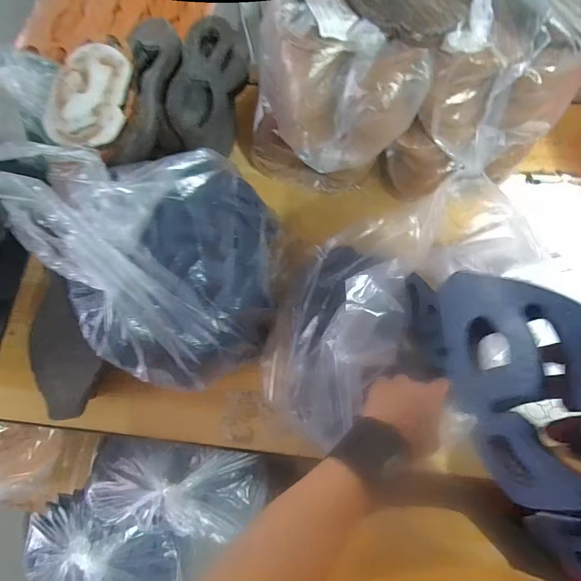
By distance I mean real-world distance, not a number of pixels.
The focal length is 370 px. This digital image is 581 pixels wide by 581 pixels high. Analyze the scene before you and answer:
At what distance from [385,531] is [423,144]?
0.43 m

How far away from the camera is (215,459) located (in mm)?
899

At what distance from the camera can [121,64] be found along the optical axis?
496 mm

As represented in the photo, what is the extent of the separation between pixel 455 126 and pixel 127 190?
39.0cm

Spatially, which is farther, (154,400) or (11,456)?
(11,456)

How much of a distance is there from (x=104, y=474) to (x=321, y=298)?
814 mm

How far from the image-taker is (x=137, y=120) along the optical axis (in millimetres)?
549

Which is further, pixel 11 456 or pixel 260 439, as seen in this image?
pixel 11 456

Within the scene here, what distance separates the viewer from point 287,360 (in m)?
0.45

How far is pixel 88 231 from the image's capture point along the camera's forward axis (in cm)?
37.6

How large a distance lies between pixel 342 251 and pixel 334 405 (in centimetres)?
18.5

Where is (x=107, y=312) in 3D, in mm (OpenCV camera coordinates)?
(-197, 24, 396)

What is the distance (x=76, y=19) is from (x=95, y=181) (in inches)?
53.13

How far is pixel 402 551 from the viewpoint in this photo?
0.29 m

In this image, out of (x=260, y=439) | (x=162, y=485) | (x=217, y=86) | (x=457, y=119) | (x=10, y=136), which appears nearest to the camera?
(x=457, y=119)

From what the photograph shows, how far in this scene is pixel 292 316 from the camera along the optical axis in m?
0.45

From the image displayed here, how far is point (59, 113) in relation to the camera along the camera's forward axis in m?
0.48

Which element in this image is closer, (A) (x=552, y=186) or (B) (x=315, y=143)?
(B) (x=315, y=143)

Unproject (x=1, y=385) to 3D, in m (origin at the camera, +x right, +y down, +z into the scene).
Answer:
(-0.436, 0.144, 0.553)

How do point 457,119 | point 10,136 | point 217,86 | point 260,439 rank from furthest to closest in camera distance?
point 10,136 → point 217,86 → point 260,439 → point 457,119

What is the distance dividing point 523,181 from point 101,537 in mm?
1264

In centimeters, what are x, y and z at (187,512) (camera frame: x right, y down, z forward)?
(-23.8, 51.1, 84.3)

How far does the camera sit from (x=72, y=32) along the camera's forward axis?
1270mm
